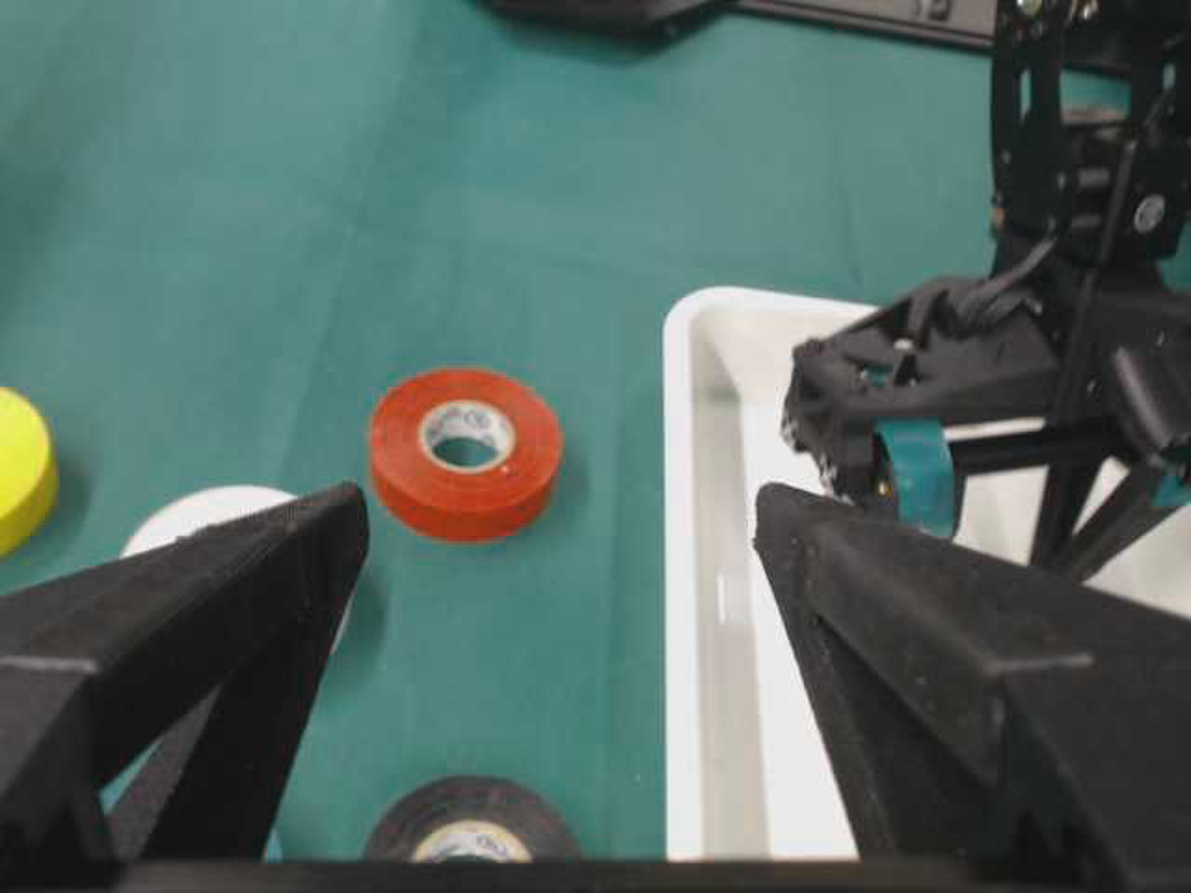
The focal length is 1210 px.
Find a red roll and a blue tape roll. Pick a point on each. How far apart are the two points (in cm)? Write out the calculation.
Red roll: pixel (456, 503), depth ≈ 43.2 cm
Blue tape roll: pixel (916, 441), depth ≈ 32.9 cm
Gap across the image ≈ 13.8 cm
Depth gap = 43.2 - 32.9 = 10.3 cm
Distance = √(gap across the image² + depth gap²) = √(13.8² + 10.3²) = 17.2 cm
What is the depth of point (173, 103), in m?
0.588
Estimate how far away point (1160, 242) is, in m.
0.319
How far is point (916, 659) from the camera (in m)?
0.100
